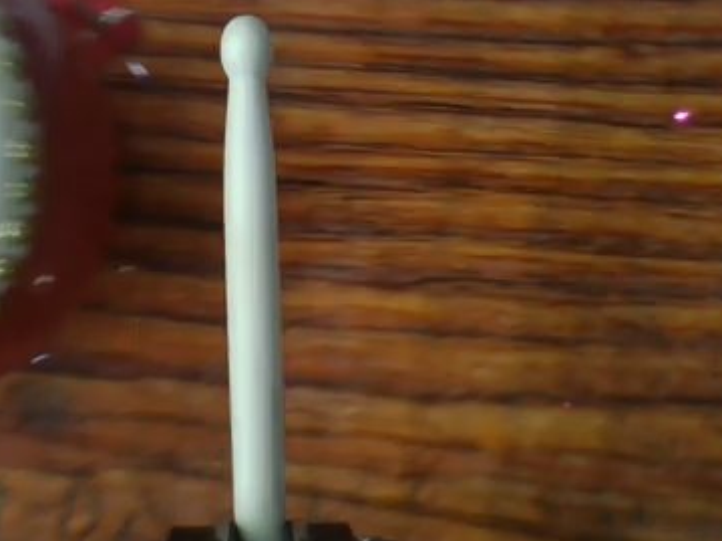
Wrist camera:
Guess how far the surface at x=332, y=103 is from the lens.
0.381 m

What is the true 3D distance from the surface at x=129, y=373 to the surface at x=192, y=479?
0.053 m

How far back from the lens is the surface at x=529, y=330?
0.385 m

How far from the camera would you say the surface at x=574, y=212 is?
0.383 m

Depth to the surface at x=192, y=479, please.
0.387 m

